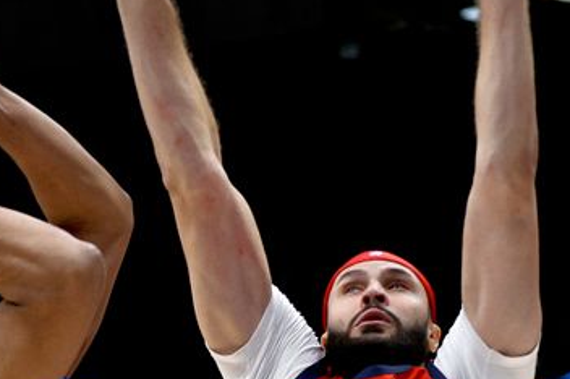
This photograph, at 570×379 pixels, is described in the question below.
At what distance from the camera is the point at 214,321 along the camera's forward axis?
154 inches

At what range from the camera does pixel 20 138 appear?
3.31 meters

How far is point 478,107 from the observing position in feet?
12.3

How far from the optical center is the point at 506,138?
3.69 metres

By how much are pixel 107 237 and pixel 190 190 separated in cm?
49

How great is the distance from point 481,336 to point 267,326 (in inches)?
19.9

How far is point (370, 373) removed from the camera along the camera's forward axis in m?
3.82

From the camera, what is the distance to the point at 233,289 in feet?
12.8

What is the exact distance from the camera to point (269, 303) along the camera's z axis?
3.97 meters

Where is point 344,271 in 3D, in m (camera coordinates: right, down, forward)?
(0.14, 0.19, 4.06)

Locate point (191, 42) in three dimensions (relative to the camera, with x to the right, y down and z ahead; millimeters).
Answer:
(-542, -853, 10197)

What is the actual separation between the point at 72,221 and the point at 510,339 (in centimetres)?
99

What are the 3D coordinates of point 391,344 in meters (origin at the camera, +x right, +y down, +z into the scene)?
(0.24, 0.34, 3.88)

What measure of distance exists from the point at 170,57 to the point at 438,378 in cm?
91

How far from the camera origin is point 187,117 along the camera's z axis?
385 cm

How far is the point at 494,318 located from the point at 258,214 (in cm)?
647

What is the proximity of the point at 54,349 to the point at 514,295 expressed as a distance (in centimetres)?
125

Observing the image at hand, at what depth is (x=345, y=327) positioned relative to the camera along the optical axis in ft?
12.8
